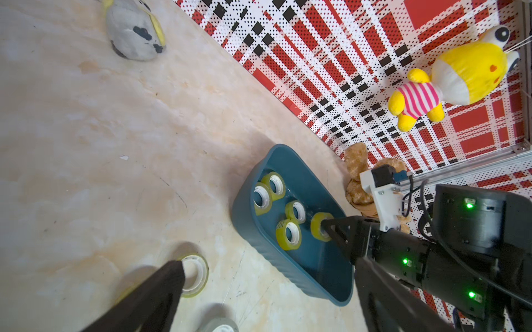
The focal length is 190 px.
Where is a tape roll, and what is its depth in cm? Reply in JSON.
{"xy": [289, 244], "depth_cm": 31.3}
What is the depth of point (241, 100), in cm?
39.7
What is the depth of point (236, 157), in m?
0.327
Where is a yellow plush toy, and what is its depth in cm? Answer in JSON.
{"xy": [470, 69], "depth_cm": 34.3}
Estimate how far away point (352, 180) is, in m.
0.583
